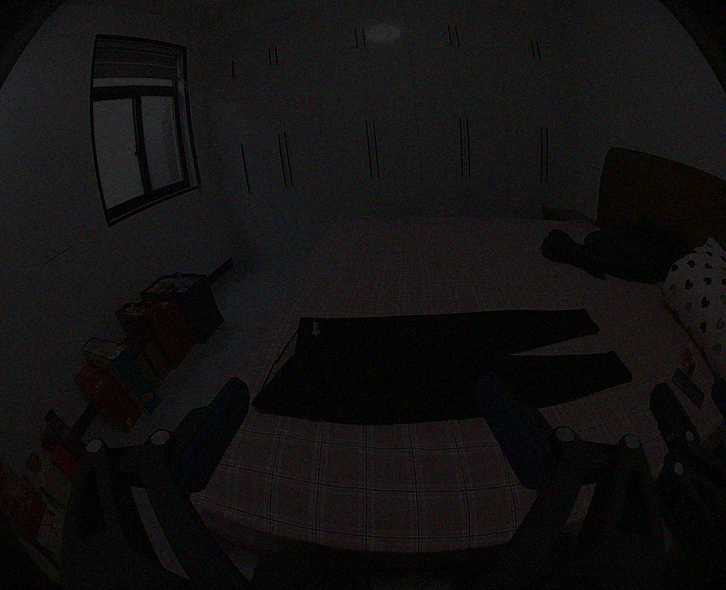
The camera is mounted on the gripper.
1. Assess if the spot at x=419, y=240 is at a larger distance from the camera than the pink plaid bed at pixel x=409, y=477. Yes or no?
yes
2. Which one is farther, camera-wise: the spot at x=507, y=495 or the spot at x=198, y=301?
the spot at x=198, y=301
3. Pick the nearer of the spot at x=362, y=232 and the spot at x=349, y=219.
the spot at x=362, y=232
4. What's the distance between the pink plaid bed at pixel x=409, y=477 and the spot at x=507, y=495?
17 centimetres
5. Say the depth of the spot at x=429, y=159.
190 centimetres
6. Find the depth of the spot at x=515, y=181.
187 centimetres
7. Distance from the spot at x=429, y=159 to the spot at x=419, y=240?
105 centimetres
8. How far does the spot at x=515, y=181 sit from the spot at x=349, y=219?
141 centimetres
